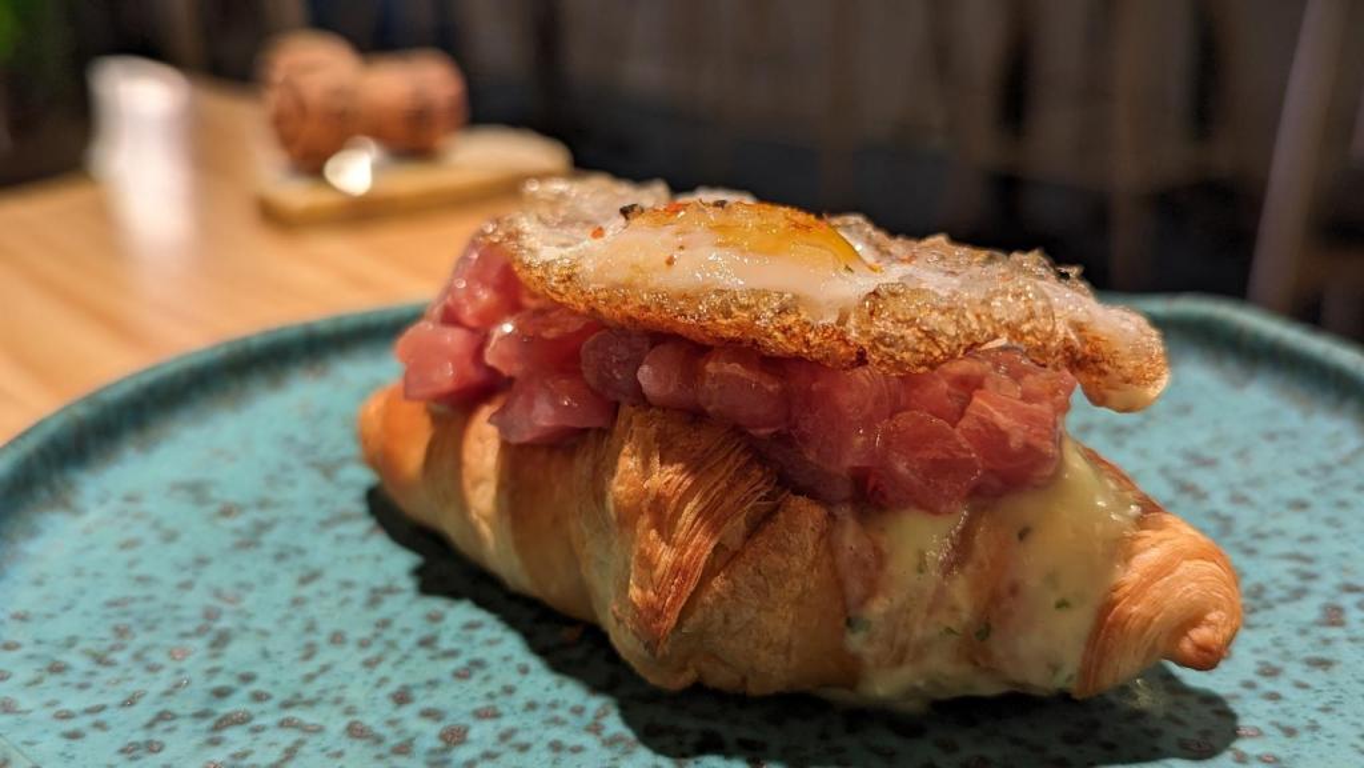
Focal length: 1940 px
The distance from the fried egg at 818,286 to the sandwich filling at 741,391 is 0.023 metres.
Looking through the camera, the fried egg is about 0.328 metres away.
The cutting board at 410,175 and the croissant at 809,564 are 0.411 metres apart.
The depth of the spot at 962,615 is 0.335 metres.
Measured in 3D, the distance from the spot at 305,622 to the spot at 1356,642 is 0.196 metres.
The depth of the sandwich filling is 0.333 metres.
